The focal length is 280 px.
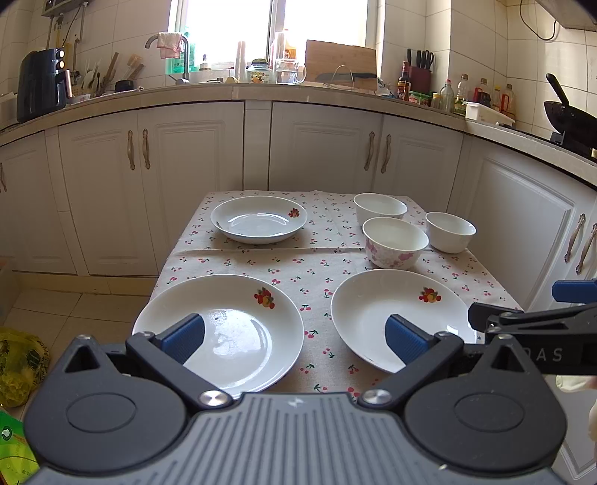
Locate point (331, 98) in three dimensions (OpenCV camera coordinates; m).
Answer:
(0.112, -0.467, 0.761)

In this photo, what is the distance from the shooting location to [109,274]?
103.2 cm

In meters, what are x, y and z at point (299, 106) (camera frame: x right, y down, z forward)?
(0.014, -0.460, 0.805)

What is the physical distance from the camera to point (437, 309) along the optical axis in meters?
0.328

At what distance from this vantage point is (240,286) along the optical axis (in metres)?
0.338

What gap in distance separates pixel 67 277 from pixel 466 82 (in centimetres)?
212.4

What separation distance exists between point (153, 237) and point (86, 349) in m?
1.024

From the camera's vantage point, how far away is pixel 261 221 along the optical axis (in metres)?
0.549

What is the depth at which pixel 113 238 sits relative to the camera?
952 mm

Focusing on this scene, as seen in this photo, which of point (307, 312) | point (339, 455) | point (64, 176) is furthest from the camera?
point (64, 176)

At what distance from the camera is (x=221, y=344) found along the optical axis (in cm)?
28.3

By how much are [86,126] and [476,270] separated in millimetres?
1210

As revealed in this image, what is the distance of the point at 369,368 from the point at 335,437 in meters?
0.246

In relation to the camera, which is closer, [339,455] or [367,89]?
[339,455]

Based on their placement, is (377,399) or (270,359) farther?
(270,359)

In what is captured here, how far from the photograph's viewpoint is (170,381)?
6.5 centimetres

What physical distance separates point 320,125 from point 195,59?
83.2 centimetres

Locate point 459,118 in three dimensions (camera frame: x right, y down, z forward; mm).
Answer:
(601, -485, 809)

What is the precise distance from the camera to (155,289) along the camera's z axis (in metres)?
0.359

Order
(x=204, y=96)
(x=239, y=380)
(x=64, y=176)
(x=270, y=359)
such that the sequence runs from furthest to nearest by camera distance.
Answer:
(x=64, y=176) > (x=204, y=96) > (x=270, y=359) > (x=239, y=380)

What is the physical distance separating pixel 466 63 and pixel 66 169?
182.1cm

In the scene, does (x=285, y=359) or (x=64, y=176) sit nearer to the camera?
(x=285, y=359)

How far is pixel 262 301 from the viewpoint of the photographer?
0.327 m
